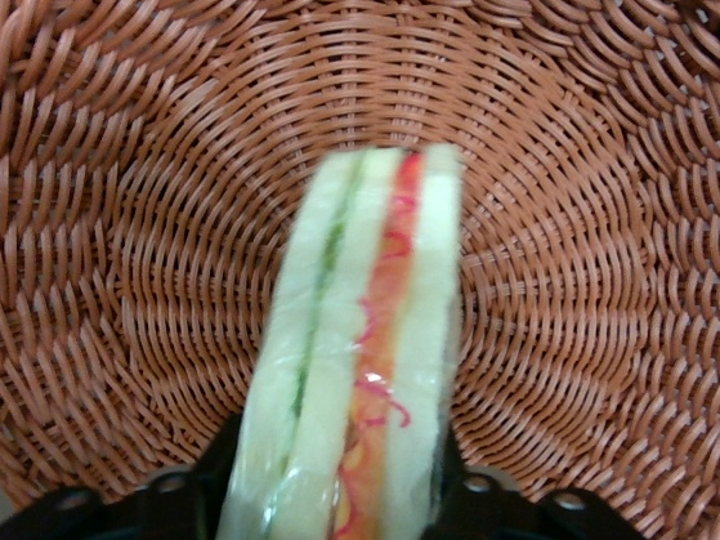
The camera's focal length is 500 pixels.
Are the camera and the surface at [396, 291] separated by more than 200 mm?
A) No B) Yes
A) No

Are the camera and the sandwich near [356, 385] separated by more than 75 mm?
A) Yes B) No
A) Yes

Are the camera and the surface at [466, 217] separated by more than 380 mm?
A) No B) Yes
A) No

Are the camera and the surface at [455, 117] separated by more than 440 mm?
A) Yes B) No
B) No

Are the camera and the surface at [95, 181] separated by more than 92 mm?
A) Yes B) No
A) Yes

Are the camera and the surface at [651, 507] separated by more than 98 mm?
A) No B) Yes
B) Yes

